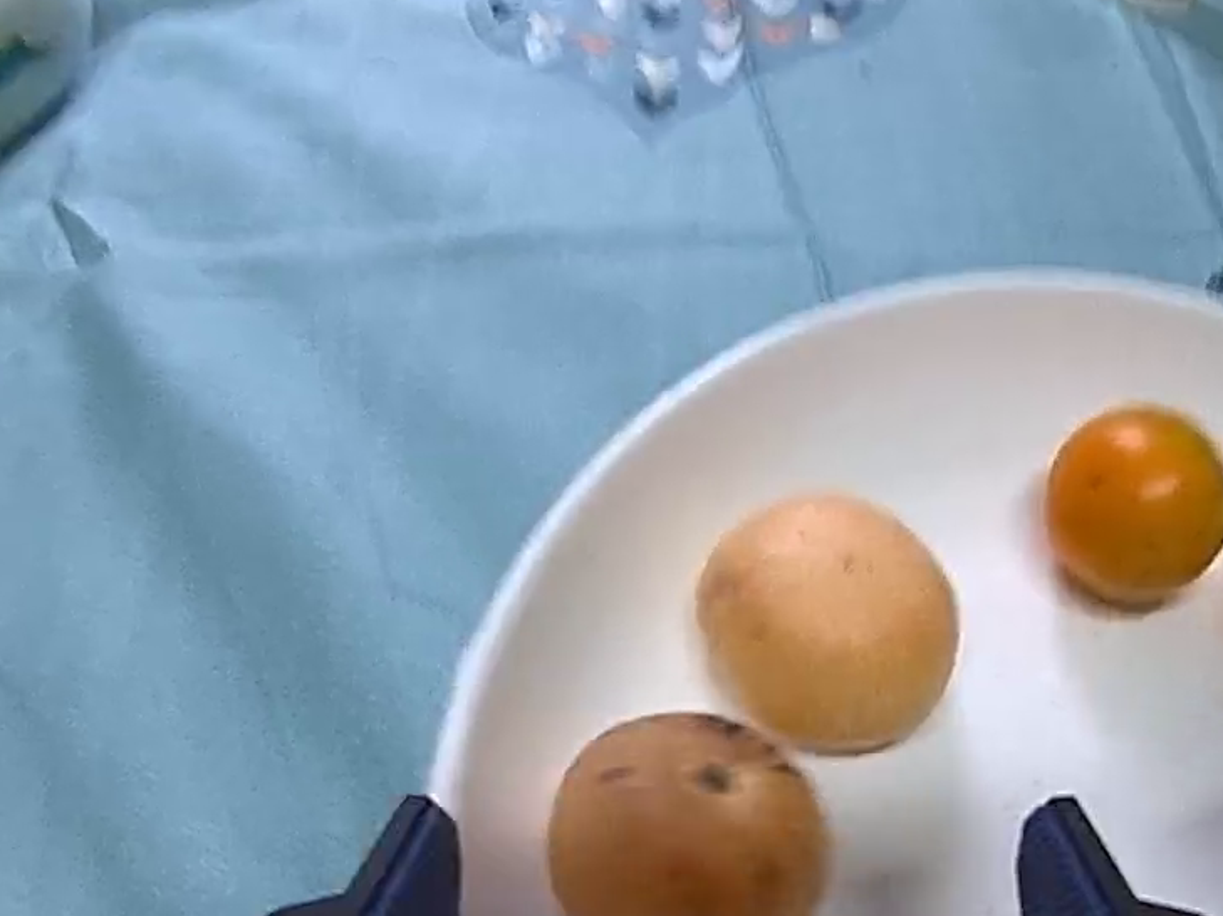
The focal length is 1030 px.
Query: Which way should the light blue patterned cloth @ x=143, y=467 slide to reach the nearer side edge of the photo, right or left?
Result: Left.
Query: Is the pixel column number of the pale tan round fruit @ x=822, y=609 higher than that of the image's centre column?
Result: Yes.
